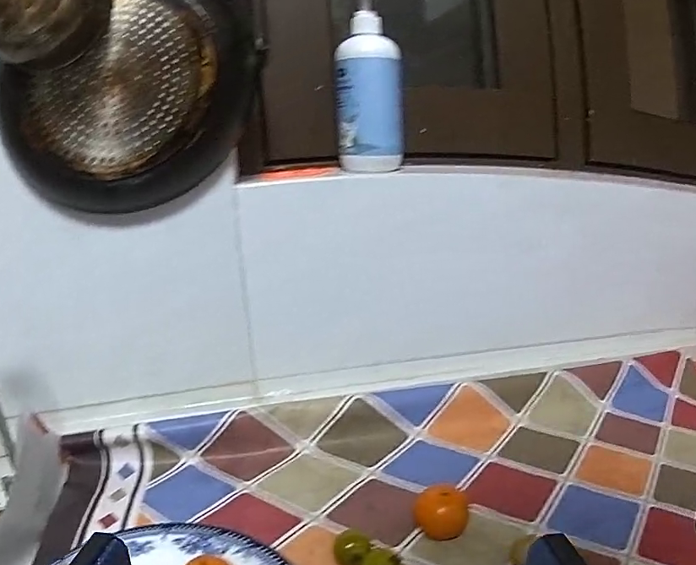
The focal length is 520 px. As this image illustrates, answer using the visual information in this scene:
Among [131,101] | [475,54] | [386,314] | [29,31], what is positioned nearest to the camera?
[29,31]

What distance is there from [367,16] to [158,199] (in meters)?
0.259

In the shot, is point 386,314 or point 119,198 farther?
point 386,314

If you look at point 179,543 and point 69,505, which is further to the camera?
point 69,505

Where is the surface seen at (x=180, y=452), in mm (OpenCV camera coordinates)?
(-159, 156, 451)

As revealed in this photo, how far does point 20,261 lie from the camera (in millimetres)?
414

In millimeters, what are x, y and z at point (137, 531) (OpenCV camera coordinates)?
(-161, 183, 336)

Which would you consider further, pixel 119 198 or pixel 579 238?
pixel 579 238

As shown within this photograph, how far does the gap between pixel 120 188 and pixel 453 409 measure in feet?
1.210

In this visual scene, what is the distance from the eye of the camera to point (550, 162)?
58.4 centimetres

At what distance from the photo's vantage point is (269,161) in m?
0.518

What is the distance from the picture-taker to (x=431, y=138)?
0.548 m

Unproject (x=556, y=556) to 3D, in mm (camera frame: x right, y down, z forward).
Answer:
(43, 53, 88)

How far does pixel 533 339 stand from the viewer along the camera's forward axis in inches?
21.57

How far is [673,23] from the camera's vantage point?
584mm

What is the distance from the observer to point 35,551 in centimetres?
32.3

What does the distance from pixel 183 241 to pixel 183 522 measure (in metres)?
0.242

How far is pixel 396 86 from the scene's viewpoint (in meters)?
0.471

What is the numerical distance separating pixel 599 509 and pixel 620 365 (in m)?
0.239

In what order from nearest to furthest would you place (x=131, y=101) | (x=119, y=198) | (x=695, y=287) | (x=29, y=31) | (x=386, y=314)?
1. (x=29, y=31)
2. (x=131, y=101)
3. (x=119, y=198)
4. (x=386, y=314)
5. (x=695, y=287)

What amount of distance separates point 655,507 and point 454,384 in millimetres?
230

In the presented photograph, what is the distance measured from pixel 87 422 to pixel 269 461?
18.5 centimetres

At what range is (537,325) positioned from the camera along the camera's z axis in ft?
1.789
